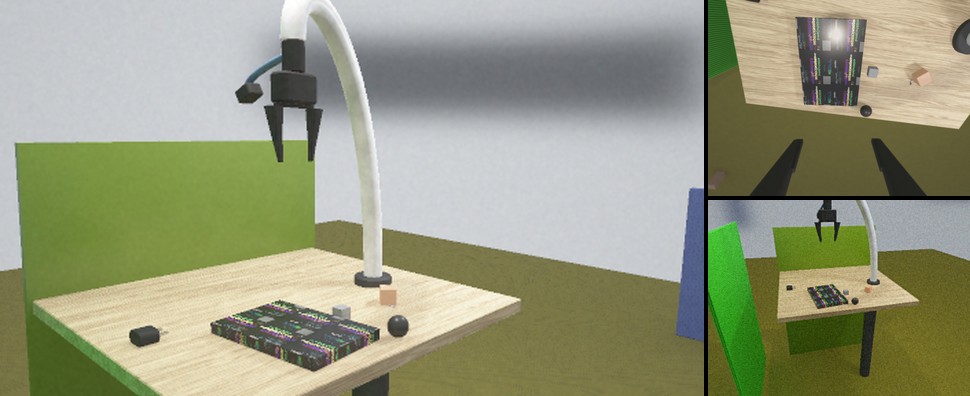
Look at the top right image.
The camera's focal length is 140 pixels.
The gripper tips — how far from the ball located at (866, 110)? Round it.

0.32 meters away.

